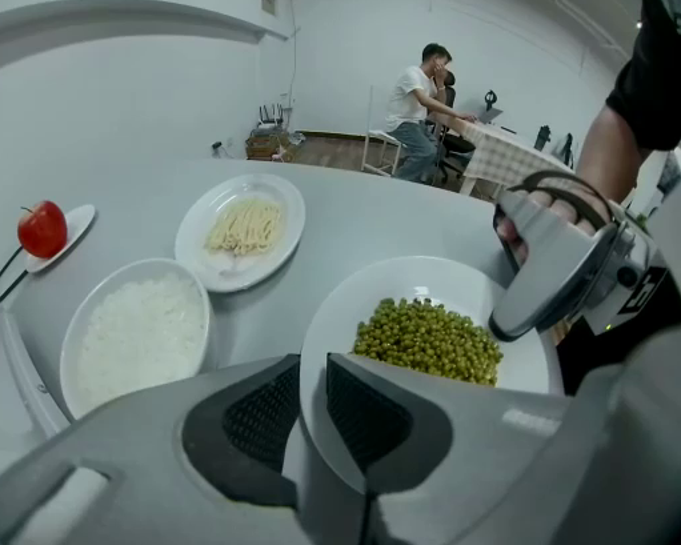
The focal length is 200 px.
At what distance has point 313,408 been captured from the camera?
0.108 m

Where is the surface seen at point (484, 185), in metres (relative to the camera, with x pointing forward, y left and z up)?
(2.151, -1.831, 1.043)

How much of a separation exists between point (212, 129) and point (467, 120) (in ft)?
6.662

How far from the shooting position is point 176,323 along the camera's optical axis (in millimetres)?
82

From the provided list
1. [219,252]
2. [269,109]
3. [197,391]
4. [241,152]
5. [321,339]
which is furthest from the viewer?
[269,109]

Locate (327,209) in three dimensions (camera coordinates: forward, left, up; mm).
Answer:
(218, 14, 70)

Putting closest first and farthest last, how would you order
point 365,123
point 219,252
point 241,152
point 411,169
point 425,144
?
point 219,252 → point 425,144 → point 411,169 → point 241,152 → point 365,123

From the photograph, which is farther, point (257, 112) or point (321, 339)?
point (257, 112)

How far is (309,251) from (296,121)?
3371mm

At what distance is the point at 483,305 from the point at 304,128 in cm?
342.5

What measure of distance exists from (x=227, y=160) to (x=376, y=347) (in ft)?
1.222

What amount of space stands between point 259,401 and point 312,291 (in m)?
0.089

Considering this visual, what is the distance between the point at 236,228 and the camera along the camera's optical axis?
0.168 metres

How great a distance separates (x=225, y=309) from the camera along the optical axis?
13.2 cm

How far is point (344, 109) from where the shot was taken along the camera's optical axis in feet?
7.916

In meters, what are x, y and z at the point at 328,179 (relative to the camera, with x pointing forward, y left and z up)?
(0.265, 0.015, 0.131)

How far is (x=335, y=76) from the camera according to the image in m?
2.053

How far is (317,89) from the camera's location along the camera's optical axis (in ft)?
7.215

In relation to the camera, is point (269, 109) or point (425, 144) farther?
point (269, 109)

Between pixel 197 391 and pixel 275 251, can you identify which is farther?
pixel 275 251

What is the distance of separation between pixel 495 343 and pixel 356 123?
3.319 meters

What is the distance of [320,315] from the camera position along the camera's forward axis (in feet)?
0.429

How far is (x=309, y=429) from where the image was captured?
9.6cm
